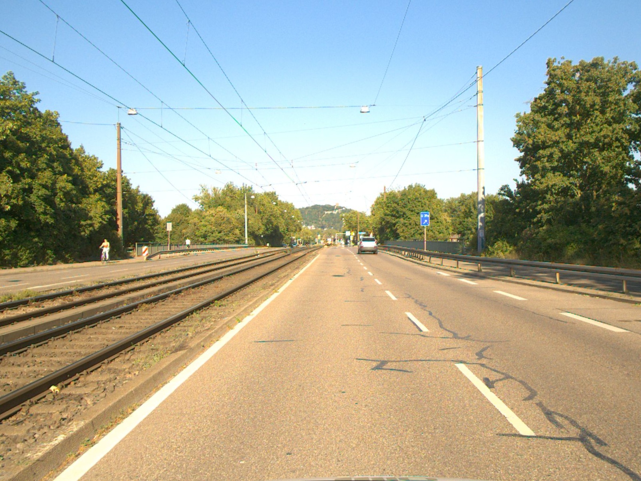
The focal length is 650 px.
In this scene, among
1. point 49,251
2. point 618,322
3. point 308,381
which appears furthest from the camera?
point 49,251

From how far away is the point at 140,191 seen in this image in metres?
75.8

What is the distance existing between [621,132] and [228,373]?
2870 centimetres

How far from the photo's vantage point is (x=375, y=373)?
7491 millimetres

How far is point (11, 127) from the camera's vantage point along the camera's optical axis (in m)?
39.2

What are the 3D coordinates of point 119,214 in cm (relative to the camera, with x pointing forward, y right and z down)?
(6205, -1893, -235)

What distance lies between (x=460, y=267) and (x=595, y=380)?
82.3ft

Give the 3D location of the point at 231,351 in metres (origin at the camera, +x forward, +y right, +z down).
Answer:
(8.91, -1.21, 1.45)

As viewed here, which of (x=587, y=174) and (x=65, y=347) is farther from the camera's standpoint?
(x=587, y=174)

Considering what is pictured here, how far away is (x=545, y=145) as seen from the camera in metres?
34.7

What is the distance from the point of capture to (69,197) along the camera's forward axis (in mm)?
46369

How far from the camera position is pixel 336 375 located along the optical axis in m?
7.35

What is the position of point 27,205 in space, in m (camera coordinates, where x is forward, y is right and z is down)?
(42.63, -18.84, -2.14)

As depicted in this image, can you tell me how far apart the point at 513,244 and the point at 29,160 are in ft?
101

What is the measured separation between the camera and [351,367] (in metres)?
7.87

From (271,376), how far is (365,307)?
7723 millimetres

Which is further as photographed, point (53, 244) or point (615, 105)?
point (53, 244)

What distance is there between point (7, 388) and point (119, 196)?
188ft

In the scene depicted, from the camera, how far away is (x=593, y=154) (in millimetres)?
31348

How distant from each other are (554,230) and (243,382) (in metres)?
27.0

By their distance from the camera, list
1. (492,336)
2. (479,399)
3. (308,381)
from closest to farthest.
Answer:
(479,399) < (308,381) < (492,336)

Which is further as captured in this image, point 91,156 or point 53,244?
point 91,156

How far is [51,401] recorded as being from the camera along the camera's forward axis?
20.7ft
